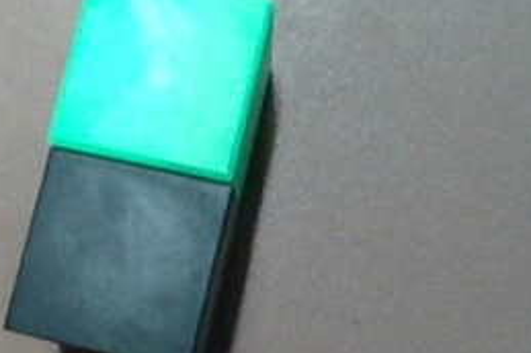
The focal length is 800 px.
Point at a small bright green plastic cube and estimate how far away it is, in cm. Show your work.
Position in the image: (167, 79)
Edges: (73, 49), (263, 98)
Apparent size = sqrt((263 - 73)**2 + (98 - 49)**2) = 196 px
Actual size ~ 3.9 cm
Distance = focal length * actual size / apparent size = 800 * 3.9 / 196 = 15.9 cm
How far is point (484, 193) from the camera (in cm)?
17.4
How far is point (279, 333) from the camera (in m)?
0.179
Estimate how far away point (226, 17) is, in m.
0.153
